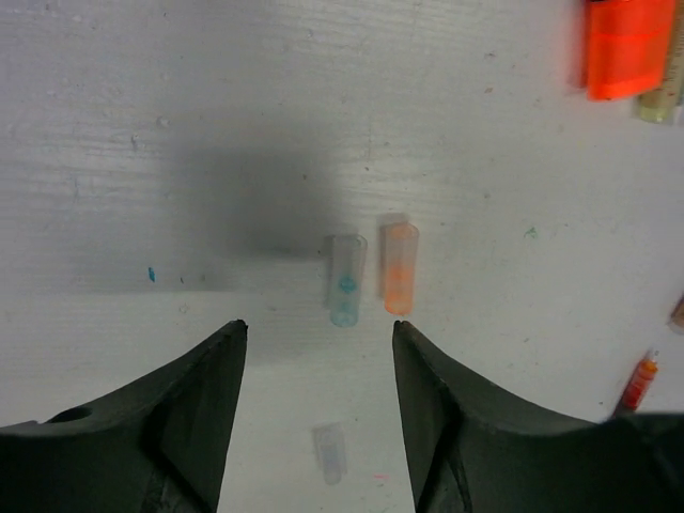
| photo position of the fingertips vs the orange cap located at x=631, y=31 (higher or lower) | lower |
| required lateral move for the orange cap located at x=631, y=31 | right |
